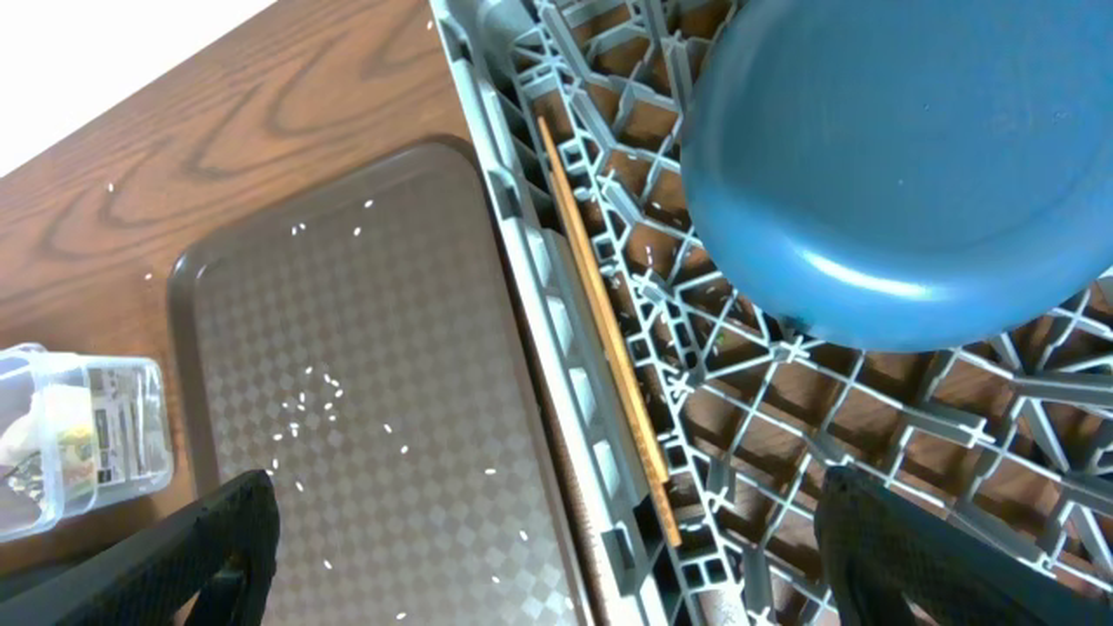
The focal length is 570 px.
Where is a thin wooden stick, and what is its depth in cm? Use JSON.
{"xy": [635, 411], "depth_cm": 33.0}
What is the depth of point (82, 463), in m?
0.402
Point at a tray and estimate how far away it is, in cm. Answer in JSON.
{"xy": [357, 388], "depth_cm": 42.0}
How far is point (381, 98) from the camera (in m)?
0.439
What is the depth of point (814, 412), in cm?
32.4
